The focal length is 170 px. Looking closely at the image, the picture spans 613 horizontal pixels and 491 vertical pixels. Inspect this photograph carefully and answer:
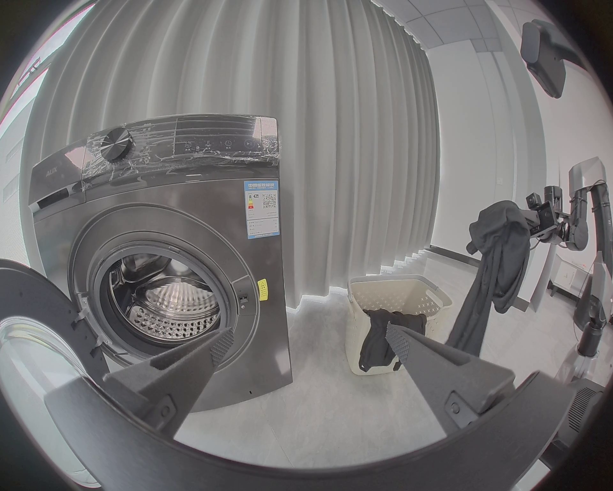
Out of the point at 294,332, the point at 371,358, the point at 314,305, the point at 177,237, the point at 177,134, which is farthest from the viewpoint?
the point at 314,305

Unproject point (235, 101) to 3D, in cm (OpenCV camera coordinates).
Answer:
(-30.7, -62.6, 54.7)

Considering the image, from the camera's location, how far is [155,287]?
477mm

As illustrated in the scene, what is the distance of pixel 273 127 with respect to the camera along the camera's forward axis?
27.4 centimetres

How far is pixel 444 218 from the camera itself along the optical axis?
174.3 cm

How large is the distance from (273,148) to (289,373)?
2.220 ft

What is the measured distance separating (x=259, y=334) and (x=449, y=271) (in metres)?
1.916

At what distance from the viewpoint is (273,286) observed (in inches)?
14.60

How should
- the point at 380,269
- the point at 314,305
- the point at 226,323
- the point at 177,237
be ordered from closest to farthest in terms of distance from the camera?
the point at 177,237
the point at 226,323
the point at 314,305
the point at 380,269

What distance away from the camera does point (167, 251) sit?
250 mm

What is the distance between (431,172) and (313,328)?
81.32 inches

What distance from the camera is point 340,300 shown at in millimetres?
1088

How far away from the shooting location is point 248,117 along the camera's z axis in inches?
9.85

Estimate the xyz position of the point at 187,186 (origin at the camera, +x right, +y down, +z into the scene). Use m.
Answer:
(-0.200, -0.099, 0.235)

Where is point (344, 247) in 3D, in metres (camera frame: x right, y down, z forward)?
(0.256, 0.014, 1.086)

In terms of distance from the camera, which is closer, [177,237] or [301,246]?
[177,237]

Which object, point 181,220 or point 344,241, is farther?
point 344,241

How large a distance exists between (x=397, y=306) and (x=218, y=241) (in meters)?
0.800

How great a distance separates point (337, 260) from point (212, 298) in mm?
794

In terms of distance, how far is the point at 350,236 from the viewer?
1.053 meters

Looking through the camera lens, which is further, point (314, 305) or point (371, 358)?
point (314, 305)

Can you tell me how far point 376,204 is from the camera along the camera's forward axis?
119.1 cm

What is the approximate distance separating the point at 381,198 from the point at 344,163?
44.5cm
